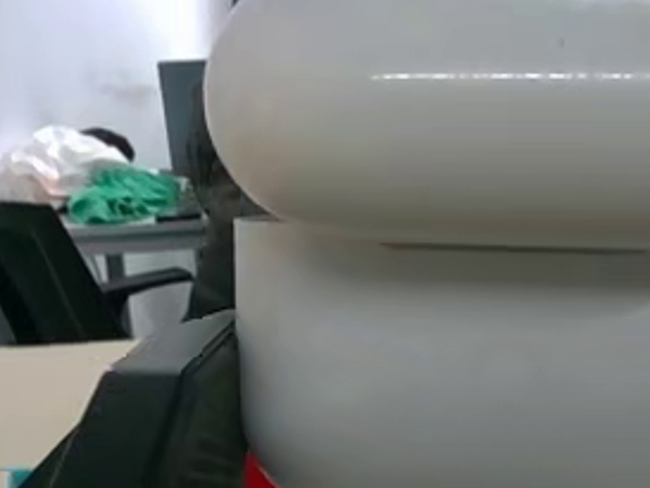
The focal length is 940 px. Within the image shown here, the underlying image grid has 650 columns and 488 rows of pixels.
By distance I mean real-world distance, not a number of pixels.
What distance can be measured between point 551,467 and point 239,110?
0.135ft

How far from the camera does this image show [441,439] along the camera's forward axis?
8.3 cm

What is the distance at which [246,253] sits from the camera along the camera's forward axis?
0.091 m

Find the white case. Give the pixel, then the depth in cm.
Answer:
(515, 293), 8.1 cm

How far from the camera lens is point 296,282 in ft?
0.282

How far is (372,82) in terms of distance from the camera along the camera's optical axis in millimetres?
74

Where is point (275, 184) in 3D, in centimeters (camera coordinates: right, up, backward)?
(-0.4, 0.5, -7.9)

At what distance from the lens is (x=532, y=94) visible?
72 millimetres

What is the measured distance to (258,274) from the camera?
0.089 metres

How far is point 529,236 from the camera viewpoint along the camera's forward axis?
2.99 inches

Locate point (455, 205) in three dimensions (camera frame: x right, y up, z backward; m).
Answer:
(0.011, 0.003, -0.075)

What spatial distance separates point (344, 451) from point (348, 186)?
2.5cm

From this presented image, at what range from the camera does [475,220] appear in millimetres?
75

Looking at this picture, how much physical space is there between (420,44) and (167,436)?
3.6 cm
